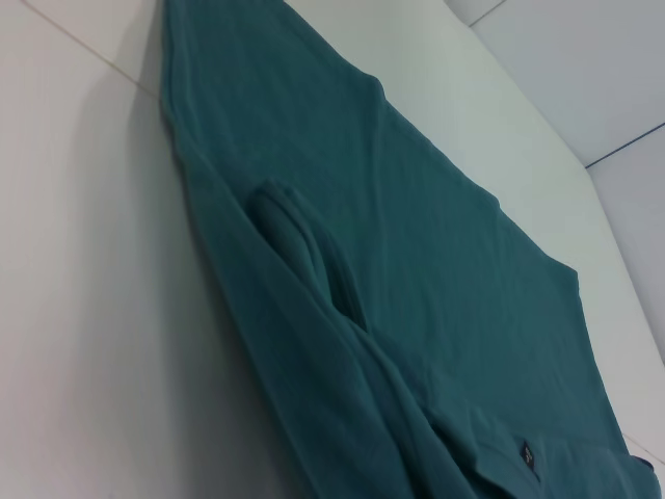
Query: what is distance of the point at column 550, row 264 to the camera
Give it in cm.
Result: Depth: 67.5 cm.
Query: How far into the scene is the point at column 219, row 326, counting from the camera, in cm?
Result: It's about 26.5 cm away.
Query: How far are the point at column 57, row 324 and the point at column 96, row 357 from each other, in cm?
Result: Approximately 1.6 cm.
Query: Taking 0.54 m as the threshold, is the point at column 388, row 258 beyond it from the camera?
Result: No.
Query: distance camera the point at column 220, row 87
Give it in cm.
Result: The camera is 34.7 cm from the point at column 220, row 87.
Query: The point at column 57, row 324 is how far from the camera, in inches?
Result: 8.3 in from the camera.
